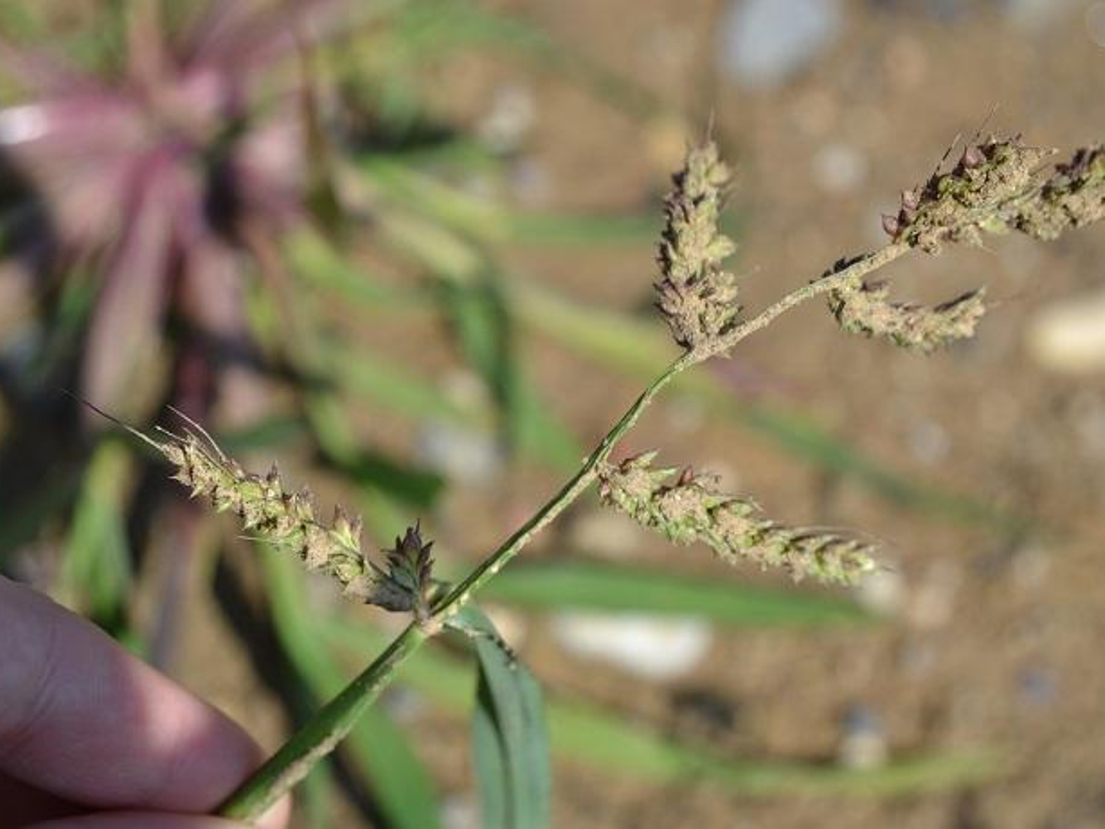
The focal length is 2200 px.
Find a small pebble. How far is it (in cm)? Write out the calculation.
Pixel: (636, 642)
Opposite edges: (551, 630), (708, 650)
Size in pixels = √((708 − 551)² + (650 − 630)²) = 158 px
Physical size ≈ 2.2 cm
Depth = focal length × physical size / size in pixels = 2200 × 2.2 / 158 = 30.6 cm
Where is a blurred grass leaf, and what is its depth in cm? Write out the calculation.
Pixel: (666, 754)
Opposite edges: (321, 630), (990, 775)
Size in pixels = √((990 − 321)² + (775 − 630)²) = 685 px
Physical size ≈ 8.9 cm
Depth = focal length × physical size / size in pixels = 2200 × 8.9 / 685 = 28.6 cm
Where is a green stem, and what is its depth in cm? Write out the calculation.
Pixel: (494, 563)
Opposite edges: (218, 811), (904, 245)
Size in pixels = √((904 − 218)² + (811 − 245)²) = 889 px
Physical size ≈ 6.7 cm
Depth = focal length × physical size / size in pixels = 2200 × 6.7 / 889 = 16.6 cm
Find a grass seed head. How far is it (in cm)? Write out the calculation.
Pixel: (729, 522)
Opposite edges: (600, 475), (866, 572)
Size in pixels = √((866 − 600)² + (572 − 475)²) = 283 px
Physical size ≈ 1.9 cm
Depth = focal length × physical size / size in pixels = 2200 × 1.9 / 283 = 14.8 cm
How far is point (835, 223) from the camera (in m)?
0.35
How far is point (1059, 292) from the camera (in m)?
0.34
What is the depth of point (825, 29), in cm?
36.3
